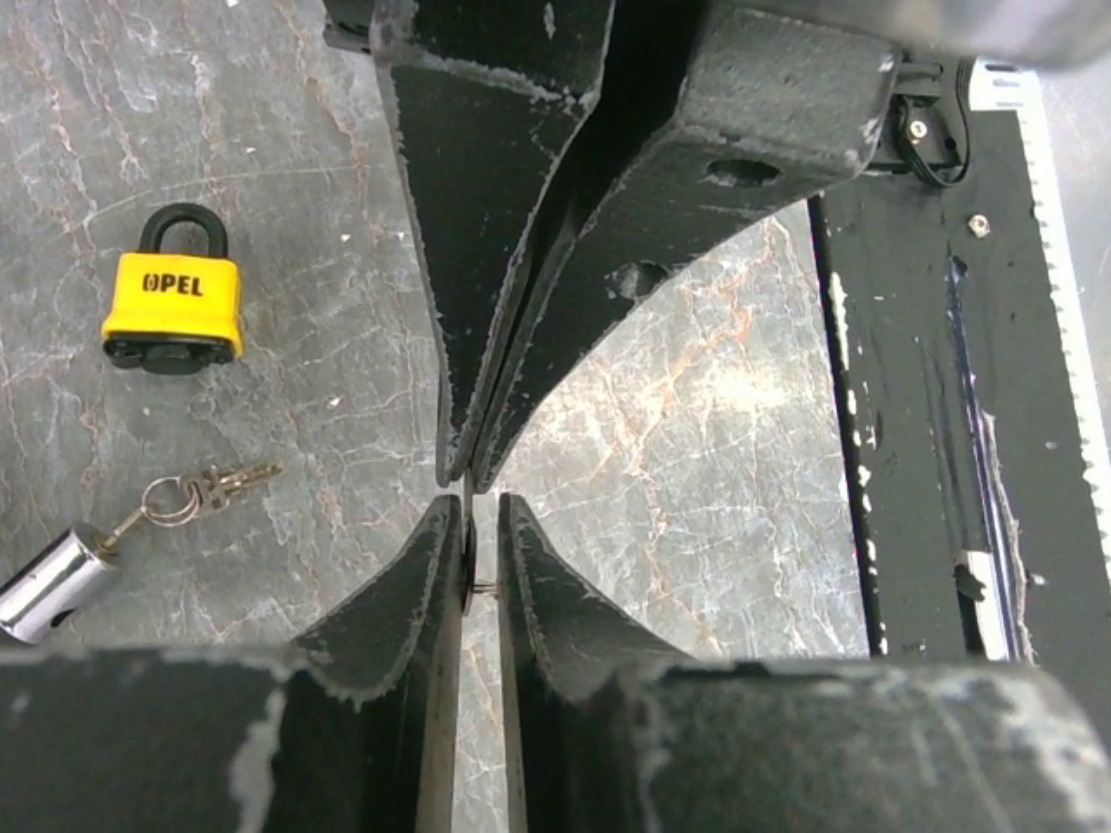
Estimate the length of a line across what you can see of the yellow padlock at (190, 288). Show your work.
Real span ≈ 4.5 cm
Edges: (115, 292), (238, 286)
Span in the image = √((238 - 115)² + (292 - 286)²) = 123 px
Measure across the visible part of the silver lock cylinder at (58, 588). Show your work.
Real span ≈ 2.2 cm
Edges: (34, 561), (75, 608)
Span in the image = √((75 - 34)² + (608 - 561)²) = 62 px
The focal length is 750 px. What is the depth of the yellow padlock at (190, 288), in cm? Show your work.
Distance from the camera = focal length · real span / span in the image = 750 · 4.5 / 123 = 27.4 cm
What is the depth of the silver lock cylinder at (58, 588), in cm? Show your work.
Distance from the camera = focal length · real span / span in the image = 750 · 2.2 / 62 = 26.6 cm
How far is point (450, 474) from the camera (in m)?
0.165
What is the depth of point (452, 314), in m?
0.122
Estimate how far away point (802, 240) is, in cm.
35.2
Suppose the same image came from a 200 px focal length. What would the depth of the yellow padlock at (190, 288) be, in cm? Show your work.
Distance from the camera = focal length · real span / span in the image = 200 · 4.5 / 123 = 7.3 cm
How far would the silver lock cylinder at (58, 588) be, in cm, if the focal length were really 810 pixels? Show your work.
Distance from the camera = focal length · real span / span in the image = 810 · 2.2 / 62 = 28.7 cm
